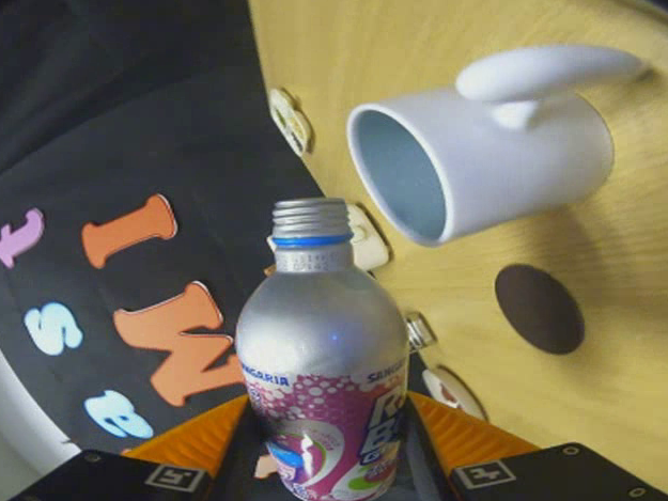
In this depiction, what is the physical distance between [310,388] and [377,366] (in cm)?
2.2

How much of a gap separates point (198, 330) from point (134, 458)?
724 millimetres

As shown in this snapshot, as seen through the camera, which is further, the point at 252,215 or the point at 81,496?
the point at 252,215

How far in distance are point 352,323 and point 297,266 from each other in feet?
0.088

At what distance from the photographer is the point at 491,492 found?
5.7 centimetres

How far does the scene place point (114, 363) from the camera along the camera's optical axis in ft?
2.266

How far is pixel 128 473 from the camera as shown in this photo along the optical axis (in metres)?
0.062

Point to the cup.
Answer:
(482,157)

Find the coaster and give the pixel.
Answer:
(540, 308)

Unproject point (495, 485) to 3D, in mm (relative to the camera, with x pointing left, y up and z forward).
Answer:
(-41, -64, 59)

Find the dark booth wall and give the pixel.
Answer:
(140, 125)

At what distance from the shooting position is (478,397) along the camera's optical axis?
40.6cm

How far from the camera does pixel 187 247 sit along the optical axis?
721mm

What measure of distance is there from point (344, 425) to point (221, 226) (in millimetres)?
692

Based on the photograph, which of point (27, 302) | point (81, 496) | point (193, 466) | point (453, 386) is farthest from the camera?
point (27, 302)

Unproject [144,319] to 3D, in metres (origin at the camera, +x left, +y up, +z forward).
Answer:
(0.432, -0.176, 0.703)

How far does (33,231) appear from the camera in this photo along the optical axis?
0.617m

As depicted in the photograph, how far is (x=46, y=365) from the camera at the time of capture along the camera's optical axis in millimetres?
642

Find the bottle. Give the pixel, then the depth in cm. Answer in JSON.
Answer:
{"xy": [322, 359], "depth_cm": 9.7}

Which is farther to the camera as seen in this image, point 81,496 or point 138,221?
point 138,221

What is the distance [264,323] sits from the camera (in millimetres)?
104
